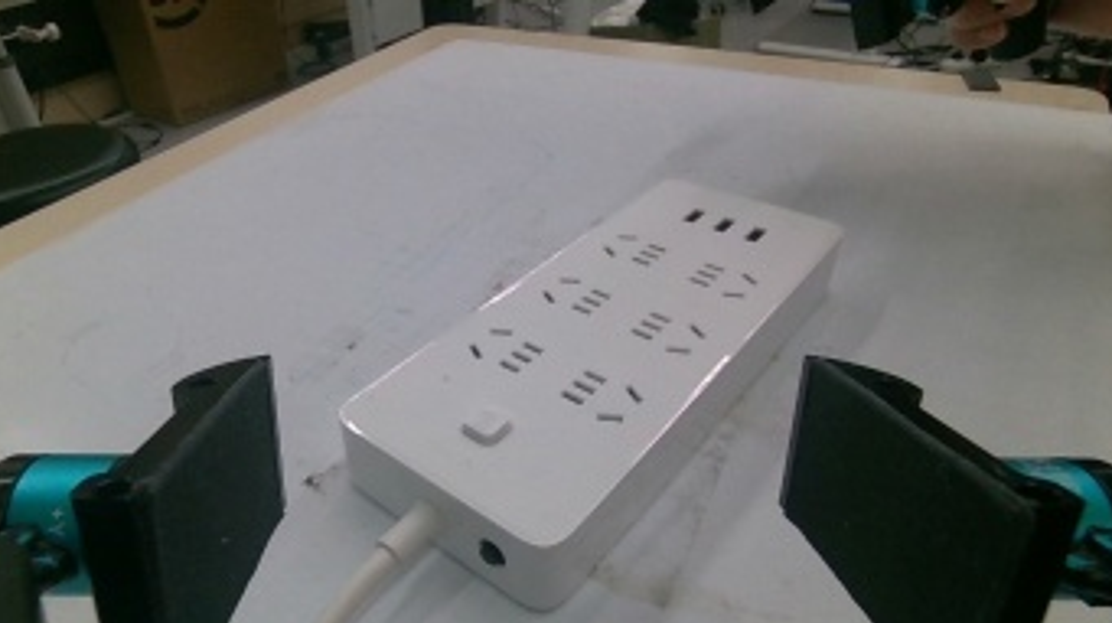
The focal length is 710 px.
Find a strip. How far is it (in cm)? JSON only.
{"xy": [604, 373], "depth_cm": 23.2}
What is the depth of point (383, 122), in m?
0.497
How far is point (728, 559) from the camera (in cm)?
21.0
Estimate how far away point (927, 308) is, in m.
0.300
